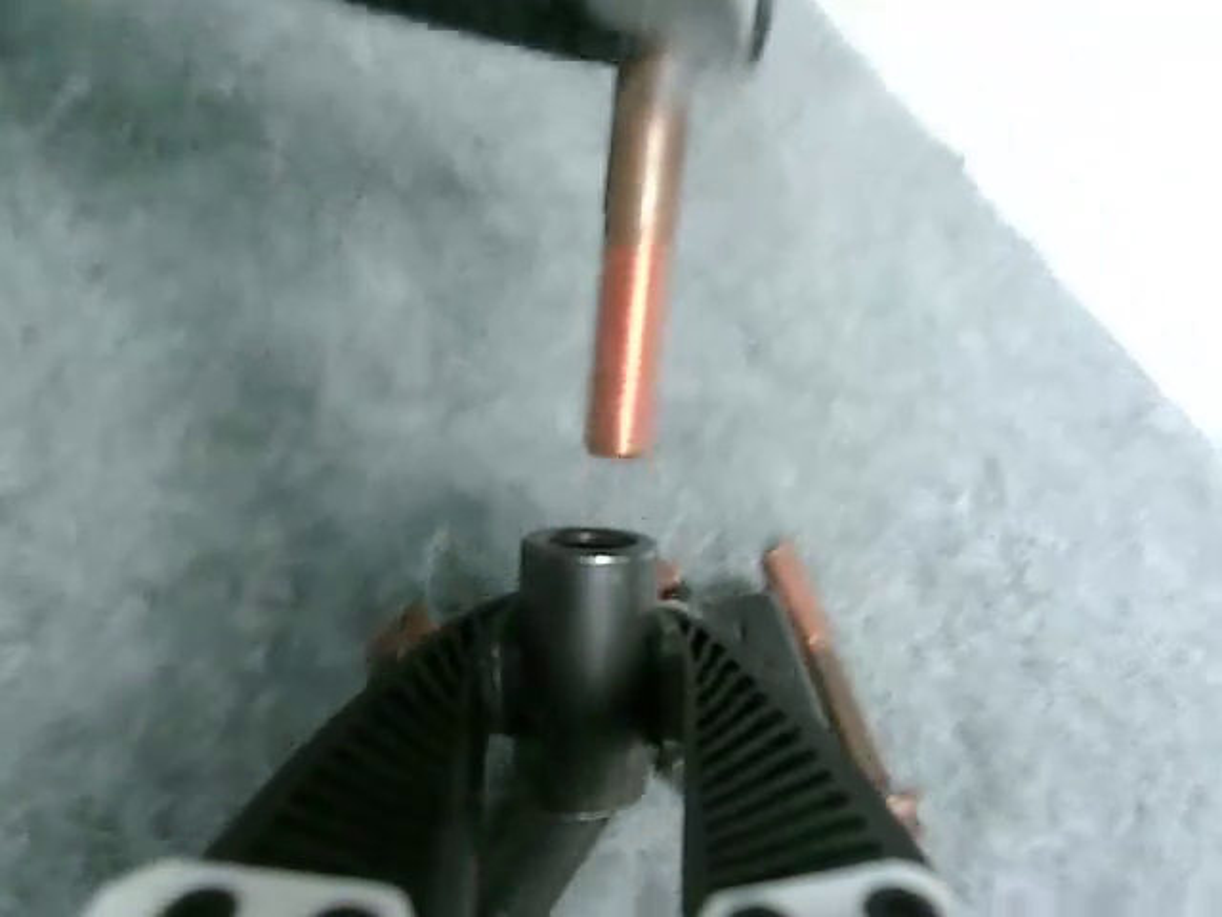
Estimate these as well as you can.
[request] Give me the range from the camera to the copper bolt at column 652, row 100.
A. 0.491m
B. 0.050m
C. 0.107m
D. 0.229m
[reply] C.
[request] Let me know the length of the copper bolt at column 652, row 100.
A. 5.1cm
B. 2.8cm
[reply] A.
